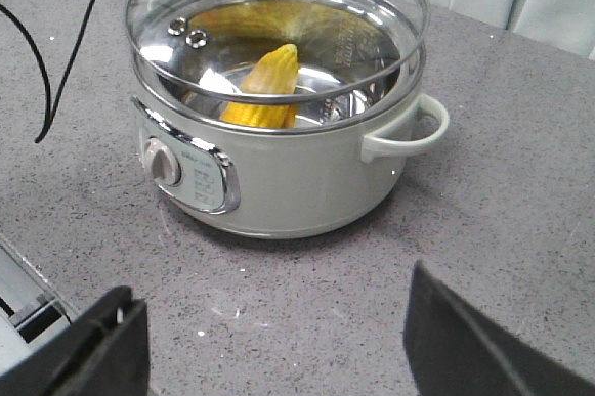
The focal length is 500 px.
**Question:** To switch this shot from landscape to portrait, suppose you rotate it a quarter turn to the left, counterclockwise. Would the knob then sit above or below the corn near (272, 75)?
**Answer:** below

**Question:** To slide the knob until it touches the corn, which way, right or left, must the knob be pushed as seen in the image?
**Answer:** right

